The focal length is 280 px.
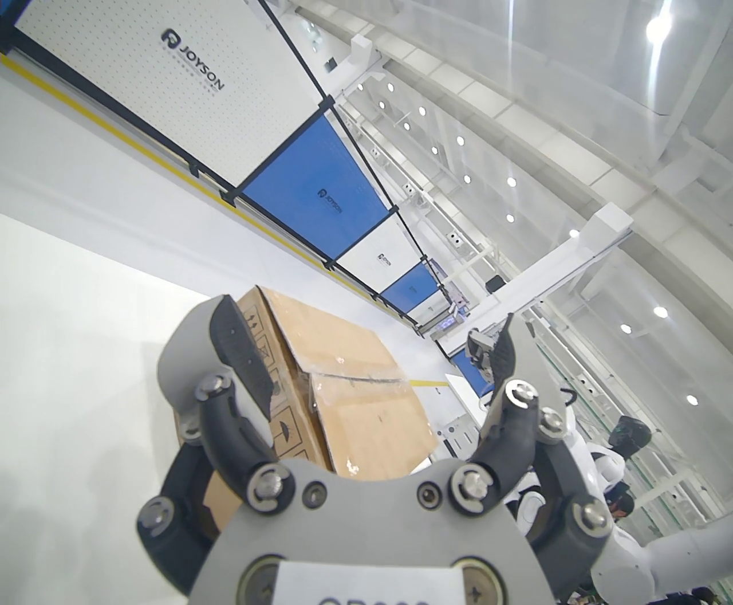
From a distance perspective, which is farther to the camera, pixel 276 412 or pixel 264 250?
pixel 264 250

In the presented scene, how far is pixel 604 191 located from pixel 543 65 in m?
2.28

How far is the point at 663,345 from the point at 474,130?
5796 millimetres

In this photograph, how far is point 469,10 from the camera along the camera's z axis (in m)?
4.22

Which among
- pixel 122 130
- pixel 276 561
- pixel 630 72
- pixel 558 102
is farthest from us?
pixel 558 102

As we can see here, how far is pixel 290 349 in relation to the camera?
0.27 m

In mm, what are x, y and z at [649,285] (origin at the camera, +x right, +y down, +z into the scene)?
(4874, -299, 4515)

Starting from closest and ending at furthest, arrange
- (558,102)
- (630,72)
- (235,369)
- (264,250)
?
(235,369), (264,250), (630,72), (558,102)

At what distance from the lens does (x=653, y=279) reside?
4.41m

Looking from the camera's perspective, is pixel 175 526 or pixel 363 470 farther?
pixel 363 470

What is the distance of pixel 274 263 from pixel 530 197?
5831 millimetres

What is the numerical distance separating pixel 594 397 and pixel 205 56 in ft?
27.22

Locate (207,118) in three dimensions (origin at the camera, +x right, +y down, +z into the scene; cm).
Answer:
(-109.2, -121.1, 172.7)

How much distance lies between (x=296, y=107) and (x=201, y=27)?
0.69 meters

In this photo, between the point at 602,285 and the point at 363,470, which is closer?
the point at 363,470

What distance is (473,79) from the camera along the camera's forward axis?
535.4cm

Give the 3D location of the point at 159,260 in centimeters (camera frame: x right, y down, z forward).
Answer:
(-101.0, -20.1, 125.7)

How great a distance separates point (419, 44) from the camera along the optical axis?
17.950 feet

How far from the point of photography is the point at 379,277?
13.096 feet

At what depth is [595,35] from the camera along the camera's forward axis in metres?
3.23

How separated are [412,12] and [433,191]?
3573mm

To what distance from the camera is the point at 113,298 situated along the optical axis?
12.45 inches

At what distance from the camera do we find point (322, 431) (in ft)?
0.75
